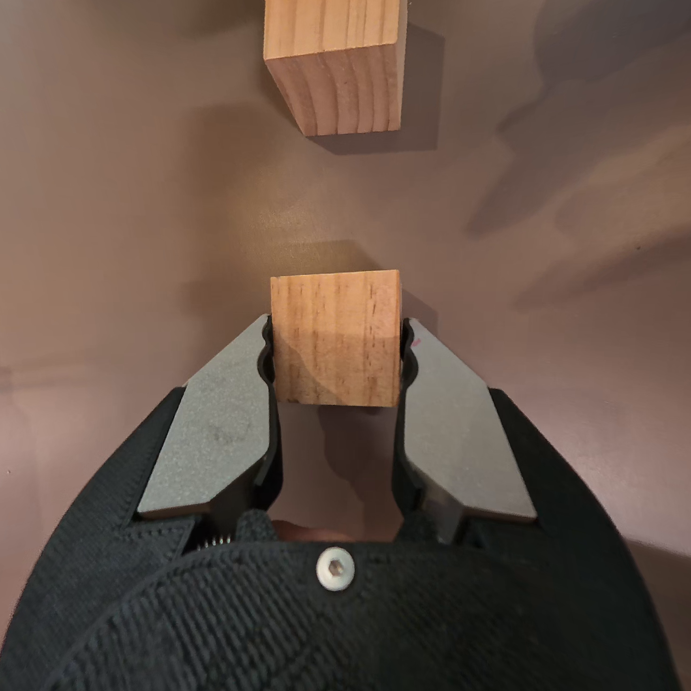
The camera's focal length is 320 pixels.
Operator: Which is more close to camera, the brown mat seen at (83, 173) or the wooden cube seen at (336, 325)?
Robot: wooden cube
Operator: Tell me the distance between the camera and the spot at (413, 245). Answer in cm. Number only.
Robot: 16.2
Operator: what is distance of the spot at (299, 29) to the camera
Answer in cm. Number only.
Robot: 11.6
